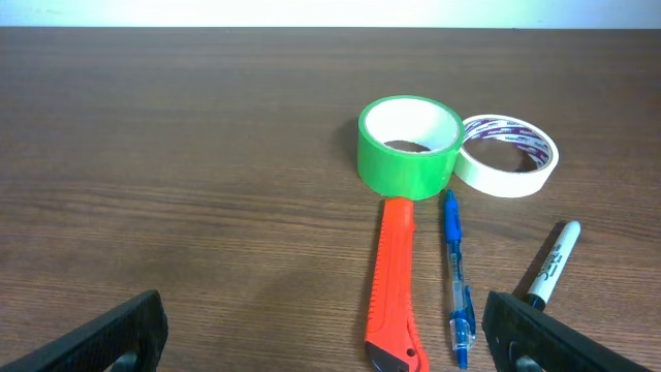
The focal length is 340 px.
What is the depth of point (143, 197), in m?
0.305
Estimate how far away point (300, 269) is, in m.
0.250
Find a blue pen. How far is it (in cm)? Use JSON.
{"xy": [462, 314], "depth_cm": 21.7}
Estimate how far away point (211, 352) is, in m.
0.211
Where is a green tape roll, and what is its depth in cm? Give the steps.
Pixel: (409, 175)
Edge pixels: (358, 140), (457, 153)
Apparent span = √((457 - 358)² + (153 - 140)²) = 100 px
True span ≈ 8.1 cm
Depth = focal length × true span / apparent span = 340 × 8.1 / 100 = 27.5 cm
